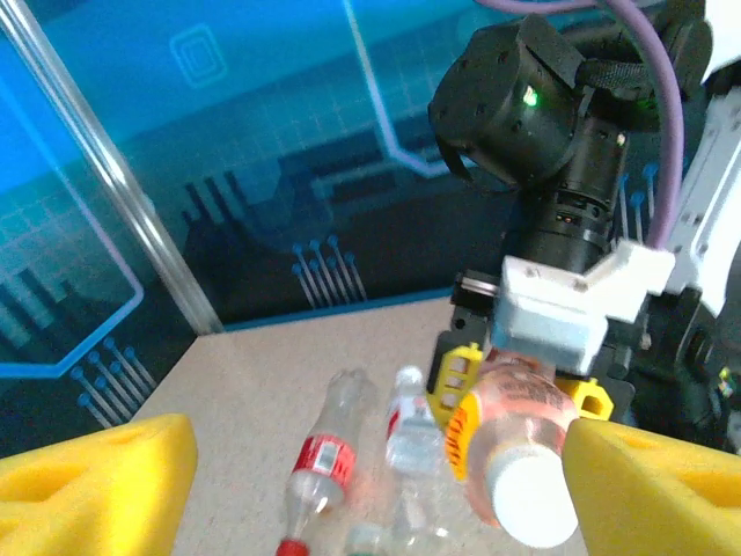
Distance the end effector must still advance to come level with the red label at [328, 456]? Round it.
27 cm
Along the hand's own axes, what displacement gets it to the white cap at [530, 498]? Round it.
5 cm right, 6 cm down, 3 cm forward
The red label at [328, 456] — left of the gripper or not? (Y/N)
Y
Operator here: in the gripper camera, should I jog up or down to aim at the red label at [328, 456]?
down
